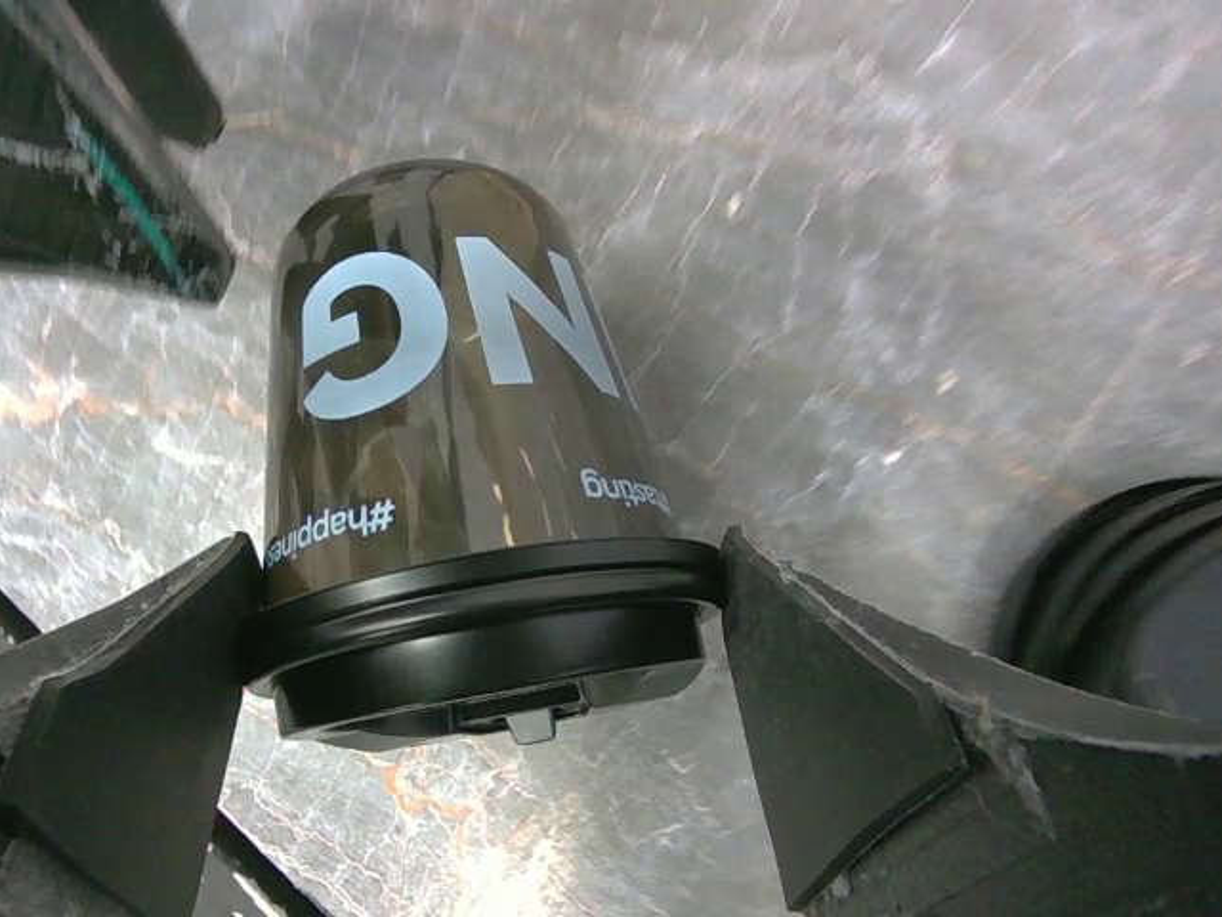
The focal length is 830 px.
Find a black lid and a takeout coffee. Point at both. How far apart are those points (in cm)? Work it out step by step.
Black lid: pixel (484, 621), depth ≈ 11.2 cm
Takeout coffee: pixel (447, 383), depth ≈ 13.0 cm
Difference across the image ≈ 3.5 cm
Depth difference = 13.0 - 11.2 = 1.8 cm
Distance = sqrt(difference across the image^2 + depth difference^2) = sqrt(3.5^2 + 1.8^2) = 3.9 cm
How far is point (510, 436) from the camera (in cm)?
12.6
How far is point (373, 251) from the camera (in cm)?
14.6
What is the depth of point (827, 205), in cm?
22.3
